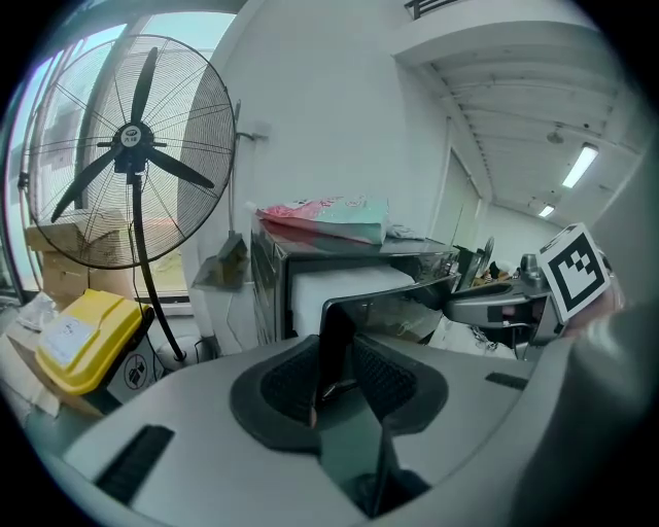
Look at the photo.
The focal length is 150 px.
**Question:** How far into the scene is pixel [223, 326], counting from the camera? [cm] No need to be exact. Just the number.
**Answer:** 66

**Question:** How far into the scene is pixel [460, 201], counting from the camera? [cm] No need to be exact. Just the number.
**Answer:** 247

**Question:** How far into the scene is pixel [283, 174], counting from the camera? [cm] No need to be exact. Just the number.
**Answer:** 73

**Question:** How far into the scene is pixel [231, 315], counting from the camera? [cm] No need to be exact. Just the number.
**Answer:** 66

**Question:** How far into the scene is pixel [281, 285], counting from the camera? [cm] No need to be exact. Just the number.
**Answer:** 15

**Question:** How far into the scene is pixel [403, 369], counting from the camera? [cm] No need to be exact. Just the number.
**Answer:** 6

